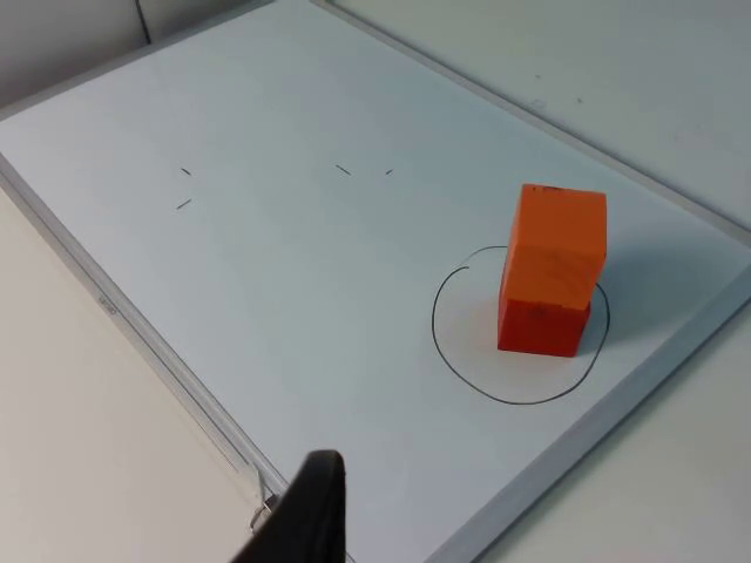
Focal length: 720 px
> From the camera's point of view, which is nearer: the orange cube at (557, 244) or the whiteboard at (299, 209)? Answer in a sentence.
The orange cube at (557, 244) and the whiteboard at (299, 209) differ in depth, and the closer of them is the orange cube.
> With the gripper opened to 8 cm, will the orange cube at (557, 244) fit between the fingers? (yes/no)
Yes.
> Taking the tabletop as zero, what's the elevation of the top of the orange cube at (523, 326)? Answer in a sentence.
Measured up from the tabletop, the highest point of the orange cube at (523, 326) is at 5.2 cm.
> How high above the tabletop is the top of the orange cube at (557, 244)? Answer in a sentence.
Measured up from the tabletop, the highest point of the orange cube at (557, 244) is at 10.7 cm.
